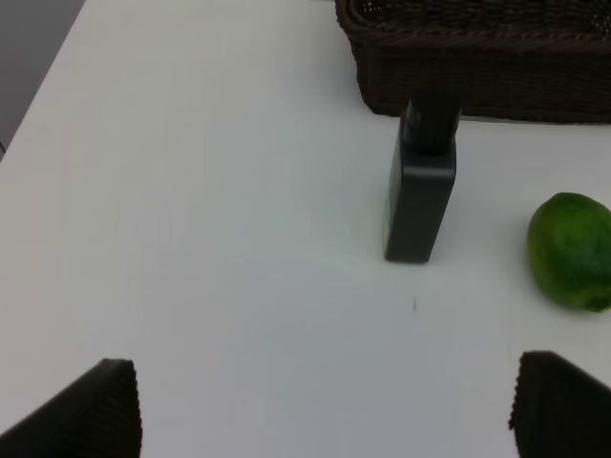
To keep the pump bottle at <420, 190> from colliding with the green fruit at <572, 250>, which sideways direction in the image should it not be moved, right or left?
right
Pushing the pump bottle at <420, 190> rightward: does that bring it nearer the image centre?
no
Someone directly in front of the camera, looking back at it, wants to face the green fruit at <572, 250>. Should they turn left or right?
left
